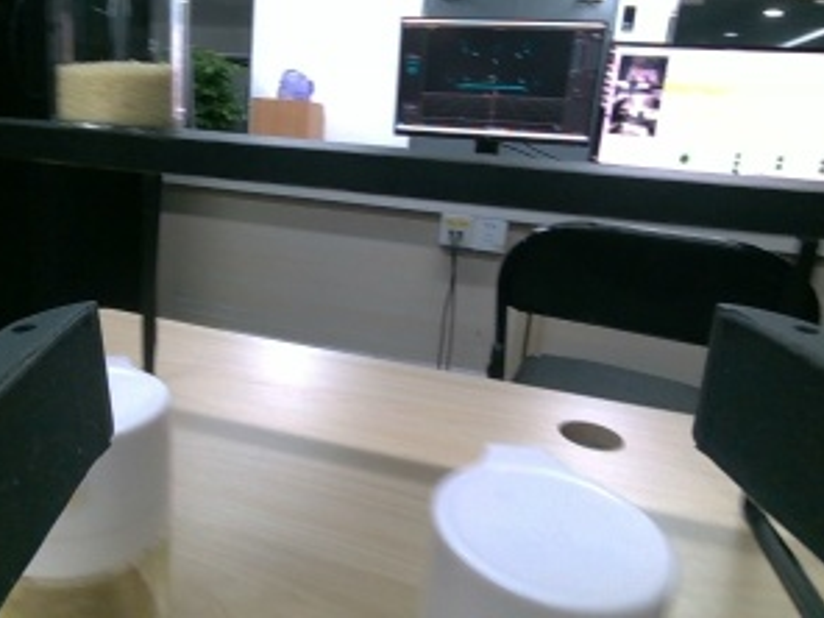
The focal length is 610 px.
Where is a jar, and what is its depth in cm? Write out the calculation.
Pixel: (121, 45)
Edge pixels: (51, 38), (187, 38)
Size in the image = 187 - 51 = 136 px
Physical size ≈ 5.8 cm
Distance = focal length × physical size / size in the image = 610 × 5.8 / 136 = 26.0 cm
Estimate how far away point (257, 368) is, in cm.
57.7
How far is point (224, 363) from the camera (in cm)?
58.6
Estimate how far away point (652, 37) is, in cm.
401.6
